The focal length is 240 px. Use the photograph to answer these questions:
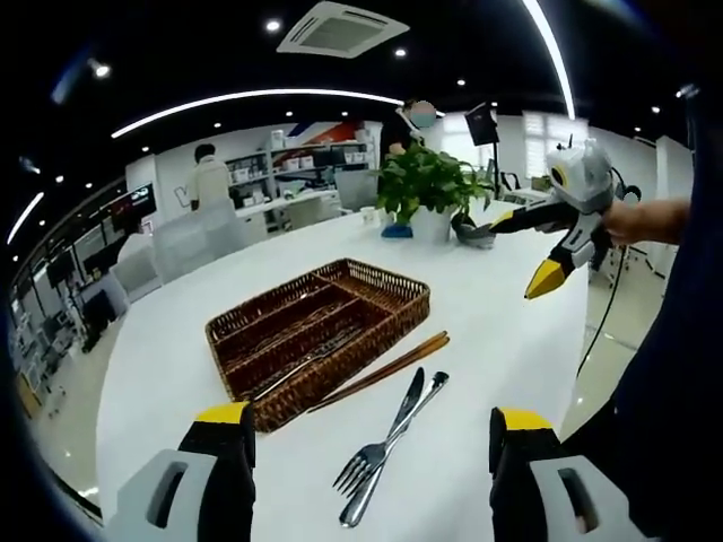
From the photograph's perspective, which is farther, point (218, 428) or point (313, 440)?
point (313, 440)

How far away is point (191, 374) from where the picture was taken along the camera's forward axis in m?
0.311

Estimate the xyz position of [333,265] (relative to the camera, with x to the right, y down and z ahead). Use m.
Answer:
(-0.094, -0.057, 0.555)

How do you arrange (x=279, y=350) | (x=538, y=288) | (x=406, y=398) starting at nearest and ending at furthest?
1. (x=538, y=288)
2. (x=406, y=398)
3. (x=279, y=350)

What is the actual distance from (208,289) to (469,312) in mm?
707

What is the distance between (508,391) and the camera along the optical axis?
0.252m

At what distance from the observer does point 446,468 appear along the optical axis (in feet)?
0.605

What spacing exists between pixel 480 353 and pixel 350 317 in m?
0.218

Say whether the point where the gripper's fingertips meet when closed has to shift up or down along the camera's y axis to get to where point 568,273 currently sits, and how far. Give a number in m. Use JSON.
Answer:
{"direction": "up", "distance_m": 0.067}

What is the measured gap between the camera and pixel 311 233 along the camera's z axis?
38.91 inches

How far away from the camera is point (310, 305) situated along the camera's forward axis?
0.439 m

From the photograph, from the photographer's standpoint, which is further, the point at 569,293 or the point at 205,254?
the point at 205,254

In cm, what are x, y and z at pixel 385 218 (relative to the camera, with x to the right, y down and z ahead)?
(4.7, -28.5, 92.1)

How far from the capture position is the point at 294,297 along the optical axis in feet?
1.617

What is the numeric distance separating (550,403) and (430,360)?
0.602 feet

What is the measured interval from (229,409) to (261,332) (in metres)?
0.321

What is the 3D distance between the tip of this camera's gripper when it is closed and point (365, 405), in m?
0.169

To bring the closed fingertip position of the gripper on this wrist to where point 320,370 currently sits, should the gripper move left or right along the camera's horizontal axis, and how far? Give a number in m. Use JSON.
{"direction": "left", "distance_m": 0.062}

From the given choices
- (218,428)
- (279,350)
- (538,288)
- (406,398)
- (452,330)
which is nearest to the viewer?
(218,428)

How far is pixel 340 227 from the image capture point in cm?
101.3

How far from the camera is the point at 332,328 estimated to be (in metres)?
0.379

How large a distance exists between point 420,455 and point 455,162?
0.692 meters

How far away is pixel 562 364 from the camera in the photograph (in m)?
0.263

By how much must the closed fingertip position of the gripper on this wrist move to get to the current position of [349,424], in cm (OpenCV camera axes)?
(-2.6, 10.4, 12.2)

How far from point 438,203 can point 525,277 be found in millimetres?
319

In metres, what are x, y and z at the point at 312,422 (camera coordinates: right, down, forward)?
(-0.074, 0.158, 0.249)
